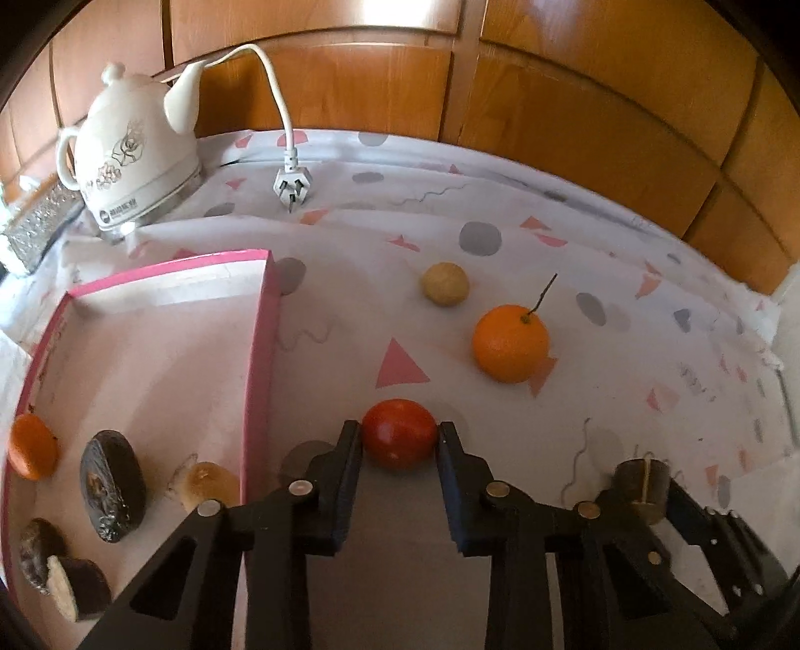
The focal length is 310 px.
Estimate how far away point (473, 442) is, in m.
0.13
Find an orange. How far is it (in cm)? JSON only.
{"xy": [510, 344], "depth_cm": 13.8}
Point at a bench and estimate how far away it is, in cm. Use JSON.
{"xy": [625, 400], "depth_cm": 15.7}
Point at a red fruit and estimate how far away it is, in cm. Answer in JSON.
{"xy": [399, 433], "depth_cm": 10.9}
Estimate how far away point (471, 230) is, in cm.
20.1
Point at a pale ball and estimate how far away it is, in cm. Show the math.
Pixel: (444, 284)
Opposite edges: (420, 284), (469, 284)
Size in pixels = 469 − 420 = 49 px
Physical size ≈ 2.9 cm
Depth = focal length × physical size / size in pixels = 310 × 2.9 / 49 = 18.3 cm
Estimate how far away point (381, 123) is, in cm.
27.7
